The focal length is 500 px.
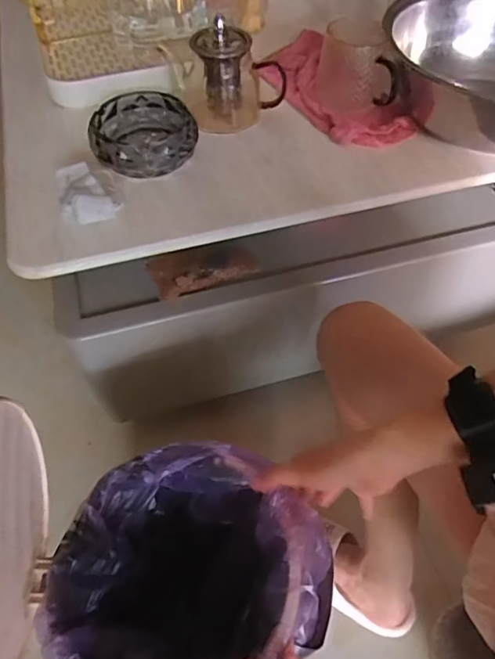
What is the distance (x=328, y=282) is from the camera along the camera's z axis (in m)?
0.691

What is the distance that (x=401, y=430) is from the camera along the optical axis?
40.0cm

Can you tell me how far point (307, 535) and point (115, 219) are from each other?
375mm

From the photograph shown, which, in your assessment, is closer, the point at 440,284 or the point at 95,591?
the point at 95,591

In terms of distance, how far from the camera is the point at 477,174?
0.605m

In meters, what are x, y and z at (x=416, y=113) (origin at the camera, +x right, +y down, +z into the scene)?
(0.216, -0.276, 0.643)

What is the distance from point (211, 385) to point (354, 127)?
1.425ft

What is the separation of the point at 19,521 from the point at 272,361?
46.8 centimetres

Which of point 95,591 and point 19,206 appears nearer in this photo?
point 95,591

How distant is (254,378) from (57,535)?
0.390 metres

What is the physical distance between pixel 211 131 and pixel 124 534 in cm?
50.8

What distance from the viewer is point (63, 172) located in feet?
1.776

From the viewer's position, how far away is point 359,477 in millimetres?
429

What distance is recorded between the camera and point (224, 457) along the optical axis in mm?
513

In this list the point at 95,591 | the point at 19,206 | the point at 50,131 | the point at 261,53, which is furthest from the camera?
the point at 261,53

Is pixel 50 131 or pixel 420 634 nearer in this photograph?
pixel 50 131

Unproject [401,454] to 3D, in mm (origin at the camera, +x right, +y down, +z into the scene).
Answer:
(124, 100, 404)

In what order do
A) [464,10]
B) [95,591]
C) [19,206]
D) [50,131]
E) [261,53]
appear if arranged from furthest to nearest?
[261,53] > [464,10] > [50,131] > [19,206] > [95,591]

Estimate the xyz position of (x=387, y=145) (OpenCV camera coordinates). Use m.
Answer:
(0.174, -0.230, 0.627)

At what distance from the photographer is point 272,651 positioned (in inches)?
15.68

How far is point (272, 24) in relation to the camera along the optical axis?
831 millimetres

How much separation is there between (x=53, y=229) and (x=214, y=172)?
19.8cm

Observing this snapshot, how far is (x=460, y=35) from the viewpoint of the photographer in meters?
0.759
